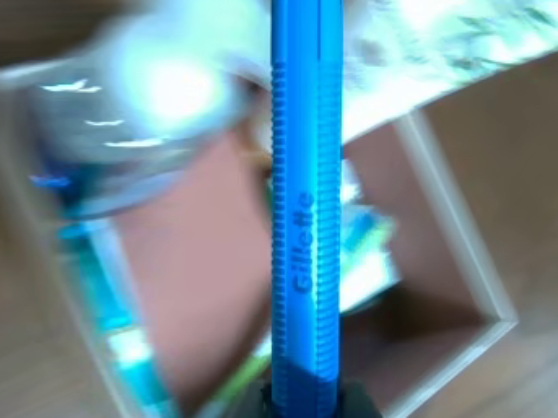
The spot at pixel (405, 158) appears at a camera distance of 291 mm.
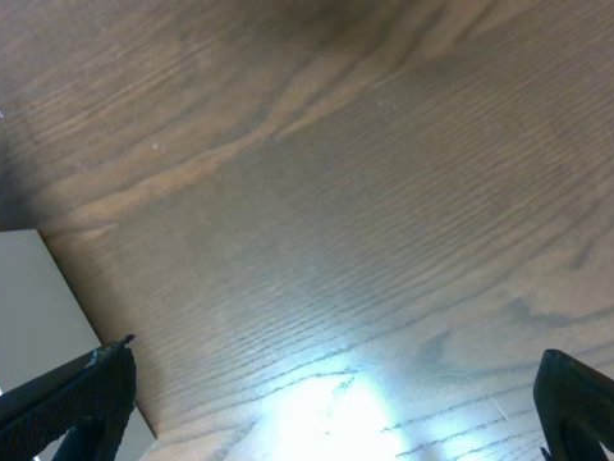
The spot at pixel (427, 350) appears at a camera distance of 301 mm.
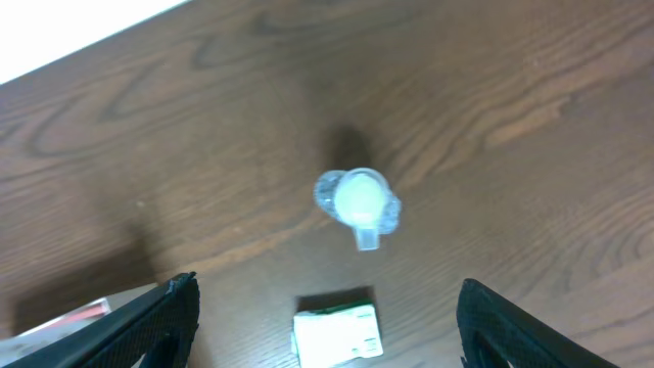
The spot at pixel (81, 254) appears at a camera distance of 400 mm.
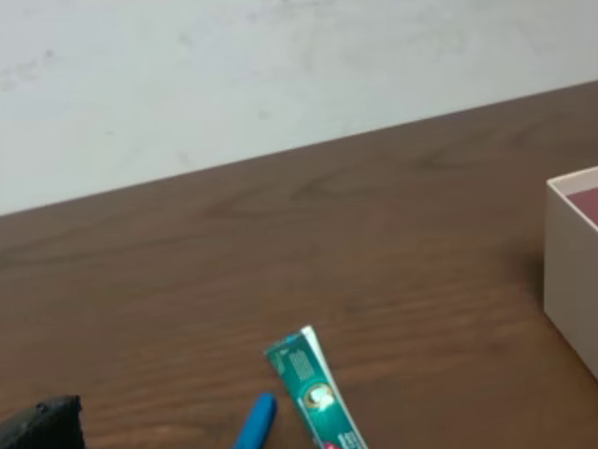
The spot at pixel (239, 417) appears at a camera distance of 327 mm.
